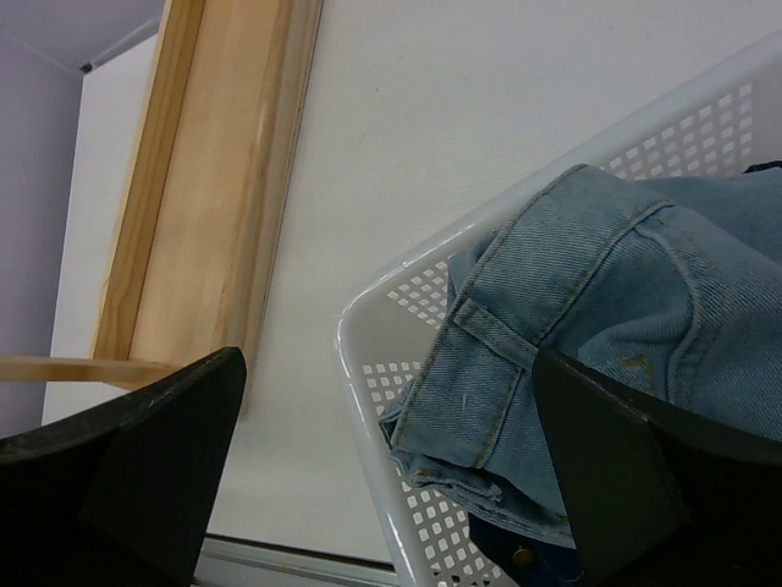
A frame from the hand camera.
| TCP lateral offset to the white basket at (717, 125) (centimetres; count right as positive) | 18.5 |
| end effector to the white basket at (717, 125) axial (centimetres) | 15.7 |
